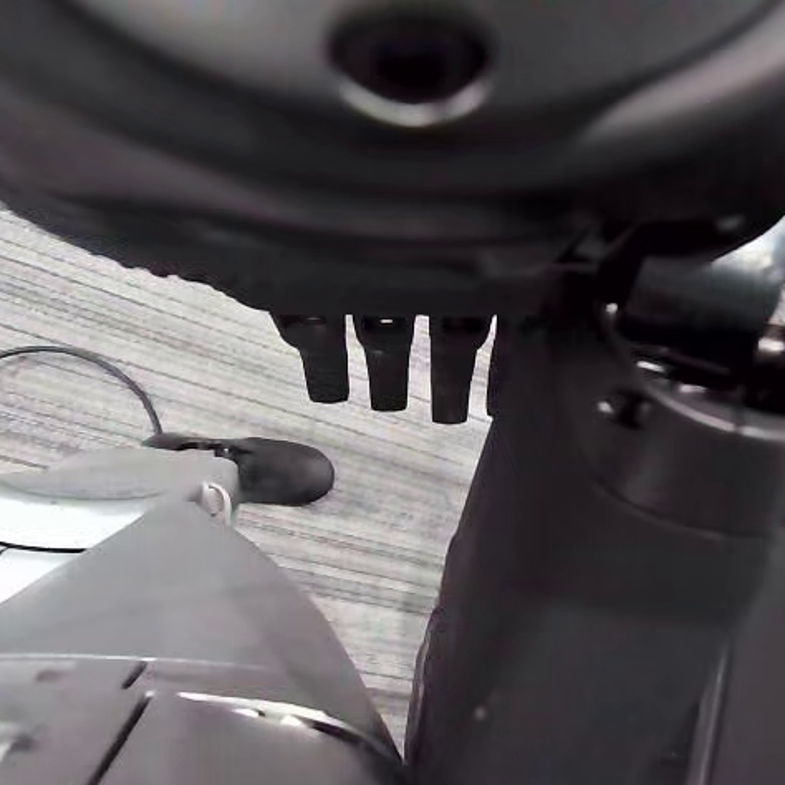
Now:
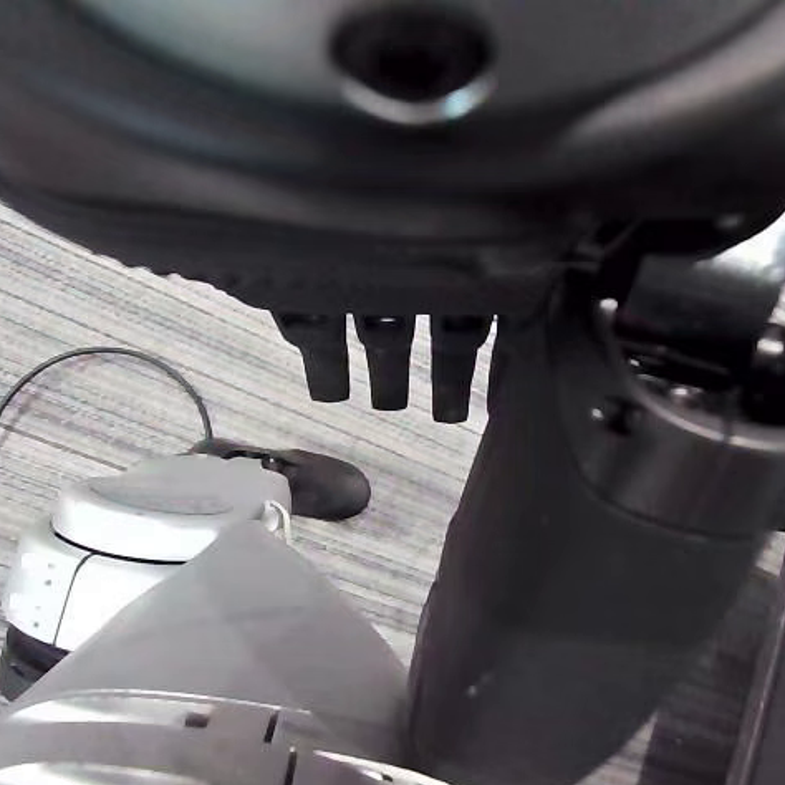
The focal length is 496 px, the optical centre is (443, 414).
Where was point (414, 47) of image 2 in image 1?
on the gripper
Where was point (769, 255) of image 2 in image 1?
on the gripper
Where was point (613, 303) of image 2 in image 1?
on the gripper
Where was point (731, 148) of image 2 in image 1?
on the gripper
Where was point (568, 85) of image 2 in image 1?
on the gripper
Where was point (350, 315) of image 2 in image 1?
on the gripper
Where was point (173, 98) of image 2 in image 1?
on the gripper
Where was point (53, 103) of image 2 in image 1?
on the gripper
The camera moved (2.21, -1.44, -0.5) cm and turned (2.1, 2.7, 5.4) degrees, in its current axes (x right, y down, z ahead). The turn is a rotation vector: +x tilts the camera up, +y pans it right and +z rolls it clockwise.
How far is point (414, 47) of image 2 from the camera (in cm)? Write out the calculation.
In image 1: it moves with the camera, so can't triangulate
Estimated depth ~ 3.9 cm
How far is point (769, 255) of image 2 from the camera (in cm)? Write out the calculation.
In image 1: it moves with the camera, so can't triangulate
Estimated depth ~ 5.9 cm
